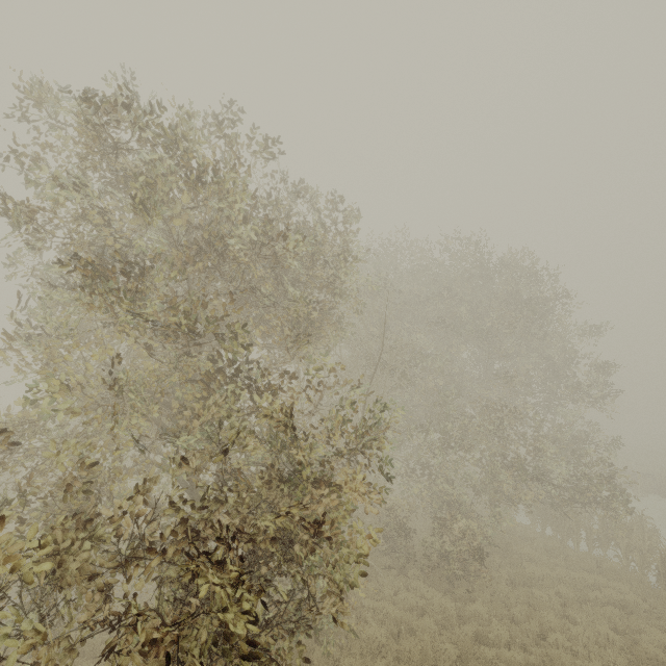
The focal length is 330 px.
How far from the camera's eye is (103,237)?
4.92 meters

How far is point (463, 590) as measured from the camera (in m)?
11.3

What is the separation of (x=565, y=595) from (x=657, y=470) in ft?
105

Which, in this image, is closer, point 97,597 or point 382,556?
point 97,597

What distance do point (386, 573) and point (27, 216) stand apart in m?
14.8

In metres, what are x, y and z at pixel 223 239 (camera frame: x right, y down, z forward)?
(-1.84, -1.56, 5.58)

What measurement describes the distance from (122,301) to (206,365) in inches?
51.3

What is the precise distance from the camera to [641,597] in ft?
38.4

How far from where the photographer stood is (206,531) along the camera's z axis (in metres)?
4.04

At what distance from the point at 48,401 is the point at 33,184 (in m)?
2.91

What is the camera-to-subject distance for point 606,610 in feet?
34.7

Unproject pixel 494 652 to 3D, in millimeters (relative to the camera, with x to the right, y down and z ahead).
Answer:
(4225, 8356, 8695)

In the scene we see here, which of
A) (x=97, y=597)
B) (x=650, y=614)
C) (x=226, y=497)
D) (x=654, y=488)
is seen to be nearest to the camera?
(x=97, y=597)

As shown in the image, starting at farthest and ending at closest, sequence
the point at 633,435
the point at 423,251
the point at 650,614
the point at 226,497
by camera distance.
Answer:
1. the point at 633,435
2. the point at 423,251
3. the point at 650,614
4. the point at 226,497

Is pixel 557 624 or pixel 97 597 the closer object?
pixel 97 597

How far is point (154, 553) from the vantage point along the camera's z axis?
3.26m

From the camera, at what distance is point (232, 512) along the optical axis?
4.84 metres

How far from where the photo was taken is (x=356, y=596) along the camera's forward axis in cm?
1088

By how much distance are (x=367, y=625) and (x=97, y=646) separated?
7259 millimetres

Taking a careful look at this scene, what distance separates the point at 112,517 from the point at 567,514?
1870 cm

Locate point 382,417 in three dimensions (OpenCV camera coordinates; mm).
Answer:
(834, 1432, 5621)

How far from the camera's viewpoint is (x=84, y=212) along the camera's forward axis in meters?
4.61
